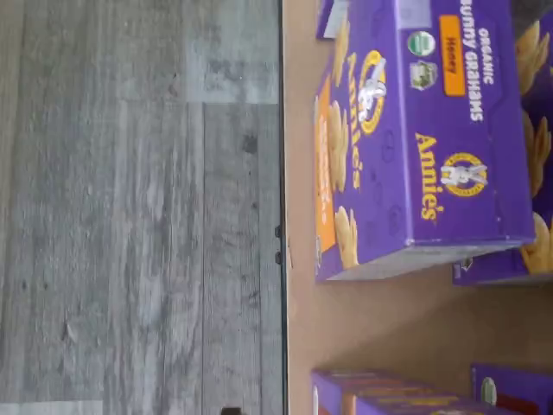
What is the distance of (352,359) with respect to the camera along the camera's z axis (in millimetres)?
364

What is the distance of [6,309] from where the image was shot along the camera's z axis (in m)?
0.412

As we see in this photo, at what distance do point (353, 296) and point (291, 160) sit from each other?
111mm

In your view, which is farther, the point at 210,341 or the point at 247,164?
the point at 247,164

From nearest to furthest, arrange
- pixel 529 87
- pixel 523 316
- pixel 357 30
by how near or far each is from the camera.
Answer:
1. pixel 357 30
2. pixel 529 87
3. pixel 523 316

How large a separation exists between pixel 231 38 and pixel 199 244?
191 millimetres

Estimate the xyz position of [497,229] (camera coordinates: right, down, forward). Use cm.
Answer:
(7.3, 0.4, 18.0)

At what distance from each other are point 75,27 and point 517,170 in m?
0.414

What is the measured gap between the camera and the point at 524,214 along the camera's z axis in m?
0.183

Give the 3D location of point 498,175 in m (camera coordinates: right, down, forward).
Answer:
(0.076, -0.015, 0.184)

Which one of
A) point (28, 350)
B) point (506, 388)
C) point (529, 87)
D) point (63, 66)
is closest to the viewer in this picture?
point (529, 87)

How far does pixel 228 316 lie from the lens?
1.410 feet

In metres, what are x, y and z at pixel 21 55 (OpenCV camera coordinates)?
(-0.227, -0.139, 0.454)

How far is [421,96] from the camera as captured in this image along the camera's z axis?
189 mm

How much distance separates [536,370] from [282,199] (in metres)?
0.217

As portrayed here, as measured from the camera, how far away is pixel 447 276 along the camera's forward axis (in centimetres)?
37.9

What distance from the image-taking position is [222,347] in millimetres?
425

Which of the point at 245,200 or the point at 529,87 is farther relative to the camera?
the point at 245,200

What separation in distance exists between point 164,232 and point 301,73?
0.171 meters

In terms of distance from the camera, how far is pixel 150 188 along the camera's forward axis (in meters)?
0.443

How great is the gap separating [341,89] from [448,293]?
18.2 cm

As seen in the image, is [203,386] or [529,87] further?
[203,386]

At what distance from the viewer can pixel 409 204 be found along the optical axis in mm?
181
